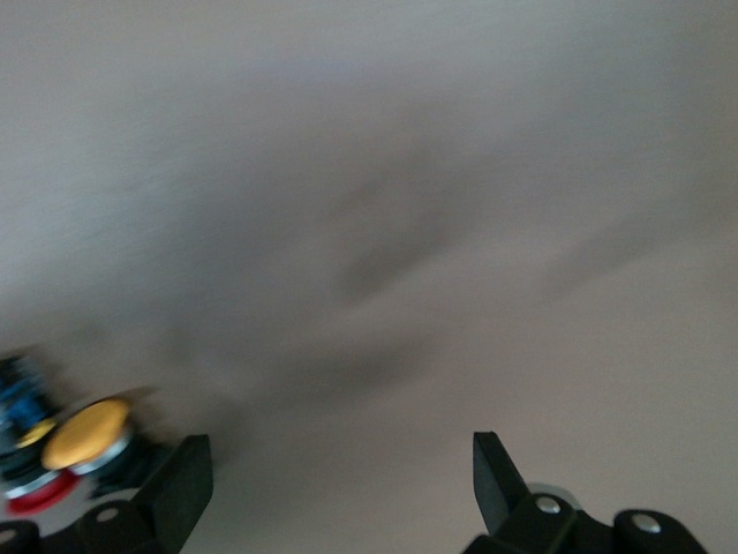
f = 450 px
From the lens, the point at <427, 489> is about 28.0 centimeters away.
From the lens, the point at <212, 358> is about 23.2 centimeters away.
From the lens, the point at <509, 107> is about 17.5 centimeters away.
From the lens, the point at <171, 61> is about 16.7 centimeters away.
